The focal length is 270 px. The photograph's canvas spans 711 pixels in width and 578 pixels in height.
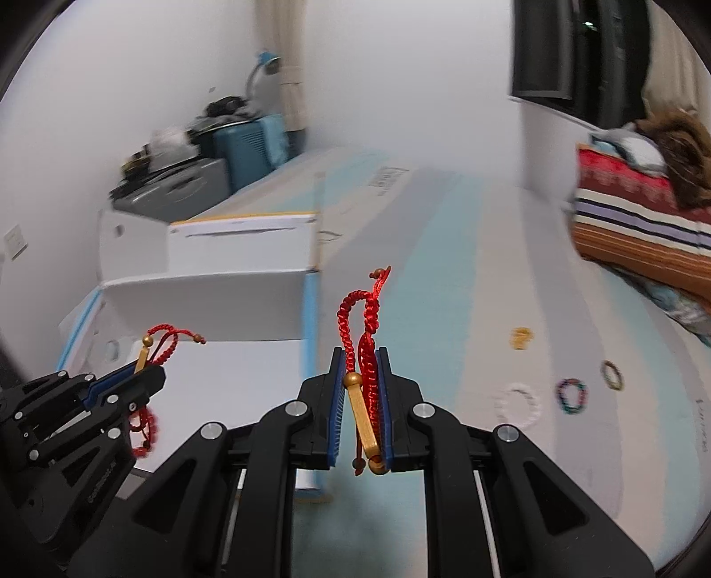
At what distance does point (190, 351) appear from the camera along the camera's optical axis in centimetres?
34.5

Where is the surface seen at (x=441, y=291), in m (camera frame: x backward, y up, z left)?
(-0.497, -0.004, -0.147)

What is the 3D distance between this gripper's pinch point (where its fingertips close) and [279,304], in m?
0.232

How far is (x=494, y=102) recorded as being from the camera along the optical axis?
86.7 cm

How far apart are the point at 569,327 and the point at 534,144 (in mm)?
913

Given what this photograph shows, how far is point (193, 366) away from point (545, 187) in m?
1.373

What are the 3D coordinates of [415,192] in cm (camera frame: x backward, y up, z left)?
(-91.5, 34.5, -18.7)

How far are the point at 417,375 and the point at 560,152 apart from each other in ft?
3.886

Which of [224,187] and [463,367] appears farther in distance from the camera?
[224,187]

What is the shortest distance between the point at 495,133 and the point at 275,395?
1.233 m

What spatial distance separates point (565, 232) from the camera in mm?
760

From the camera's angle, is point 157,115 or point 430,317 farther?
point 157,115

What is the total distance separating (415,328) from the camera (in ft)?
1.358

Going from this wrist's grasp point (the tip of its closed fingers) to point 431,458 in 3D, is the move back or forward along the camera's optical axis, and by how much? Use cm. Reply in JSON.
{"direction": "back", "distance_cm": 7.1}

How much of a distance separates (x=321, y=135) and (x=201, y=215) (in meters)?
0.779

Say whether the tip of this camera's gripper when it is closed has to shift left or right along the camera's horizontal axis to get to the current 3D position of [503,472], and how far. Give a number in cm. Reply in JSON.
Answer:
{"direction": "right", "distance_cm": 3.3}

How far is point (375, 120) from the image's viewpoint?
1.102 metres

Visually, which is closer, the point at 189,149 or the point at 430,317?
the point at 430,317

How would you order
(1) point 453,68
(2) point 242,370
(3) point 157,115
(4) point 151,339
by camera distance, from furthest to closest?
(1) point 453,68 → (3) point 157,115 → (2) point 242,370 → (4) point 151,339

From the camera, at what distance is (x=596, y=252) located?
2.053 ft

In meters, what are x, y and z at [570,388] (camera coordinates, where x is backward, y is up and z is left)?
(-0.312, -0.152, -0.321)

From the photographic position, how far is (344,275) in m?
0.521

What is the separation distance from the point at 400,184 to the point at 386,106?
0.457 m

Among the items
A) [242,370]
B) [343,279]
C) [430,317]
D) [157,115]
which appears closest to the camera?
[242,370]

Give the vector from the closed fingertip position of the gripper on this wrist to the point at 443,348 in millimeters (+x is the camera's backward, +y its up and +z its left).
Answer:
(-253, -50, -117)

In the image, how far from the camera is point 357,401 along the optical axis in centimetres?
9.8

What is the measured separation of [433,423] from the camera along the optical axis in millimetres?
69
